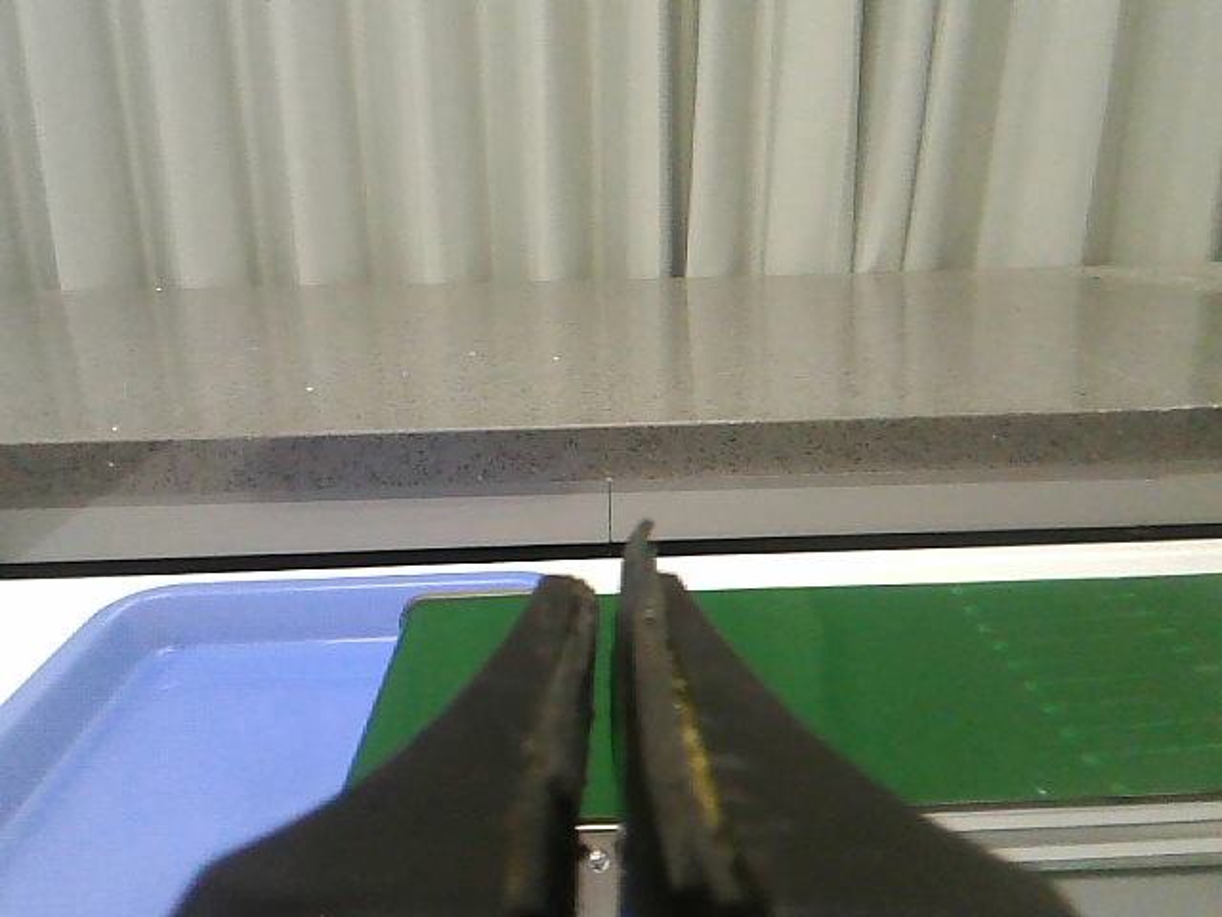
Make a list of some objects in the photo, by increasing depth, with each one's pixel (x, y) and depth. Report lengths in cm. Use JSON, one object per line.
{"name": "green board", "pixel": [1104, 688], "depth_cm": 35.9}
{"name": "blue plastic tray", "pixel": [180, 726], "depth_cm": 46.0}
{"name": "white curtain", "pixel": [144, 142], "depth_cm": 110.3}

